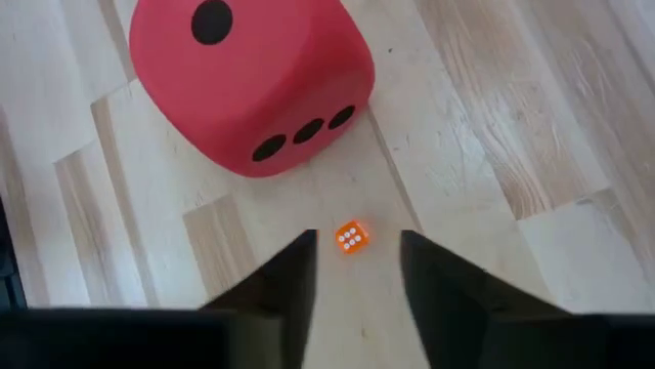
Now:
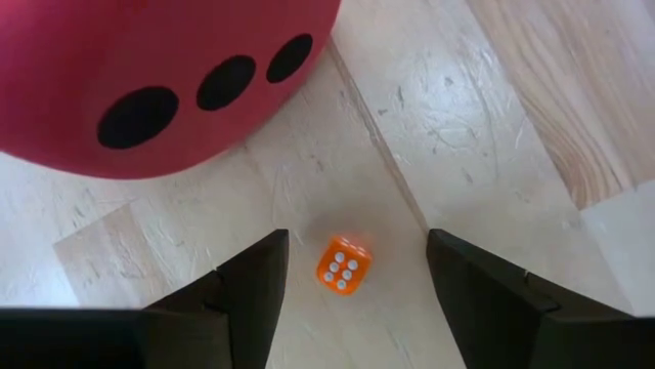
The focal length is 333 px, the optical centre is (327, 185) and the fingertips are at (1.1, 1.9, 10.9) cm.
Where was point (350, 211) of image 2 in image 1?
[369, 207]
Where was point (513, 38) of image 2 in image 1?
[481, 109]
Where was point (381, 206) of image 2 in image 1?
[389, 206]
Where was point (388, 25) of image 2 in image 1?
[403, 96]
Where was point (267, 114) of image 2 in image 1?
[325, 145]
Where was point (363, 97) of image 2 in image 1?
[385, 139]
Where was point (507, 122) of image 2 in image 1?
[474, 161]
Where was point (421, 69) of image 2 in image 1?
[421, 124]
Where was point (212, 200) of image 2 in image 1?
[285, 195]
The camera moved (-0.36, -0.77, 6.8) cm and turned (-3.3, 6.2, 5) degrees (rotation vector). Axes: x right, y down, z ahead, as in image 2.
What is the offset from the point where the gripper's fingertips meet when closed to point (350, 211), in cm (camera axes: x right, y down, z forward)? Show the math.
Match in image 1: (369, 207)
Lens distortion: small
Without the rotation = (369, 207) rotated by (3.3, -6.2, -5) degrees = (334, 186)
Shift in y = 186 - 211 = -25 px
Pixels from centre = 186 - 185 = 1 px
Depth = (focal length * move down - pixels from centre * move ahead) / shift = (333 * (-0.77) - 1 * 6.8) / (-25) = (-256.41 - 6.8) / (-25) = -263.21 / (-25) = 10.5 cm
Right of the camera = (x - centre x) * depth / focal length = (350 - 327) * 10.5 / 333 = 0.7 cm
Down from the camera = (y - centre y) * depth / focal length = (211 - 185) * 10.5 / 333 = 0.8 cm
From the fingertips = (right, down, depth) - fingertips = (0.7, 0.8, 10.5) - (1.1, 1.9, 10.9) = (-0.4, -1.1, -0.4) cm
If I closed now, would that point be between the fingertips? maybe
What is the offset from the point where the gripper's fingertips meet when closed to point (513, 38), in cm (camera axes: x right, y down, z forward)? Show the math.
Match in image 1: (481, 109)
Lens distortion: small
Without the rotation = (481, 109) rotated by (3.3, -6.2, -5) degrees = (434, 81)
Shift in x = 434 - 513 = -79 px
Pixels from centre = 434 - 327 = 107 px
Depth = (focal length * move right - pixels from centre * move ahead) / shift = (333 * (-0.36) - 107 * 6.8) / (-79) = (-119.88 - 727.6) / (-79) = -847.48 / (-79) = 10.7 cm
Right of the camera = (x - centre x) * depth / focal length = (513 - 327) * 10.7 / 333 = 6.0 cm
Down from the camera = (y - centre y) * depth / focal length = (38 - 185) * 10.7 / 333 = -4.7 cm
From the fingertips = (right, down, depth) - fingertips = (6.0, -4.7, 10.7) - (1.1, 1.9, 10.9) = (4.9, -6.6, -0.2) cm
If I closed now, would that point be between the fingertips? no
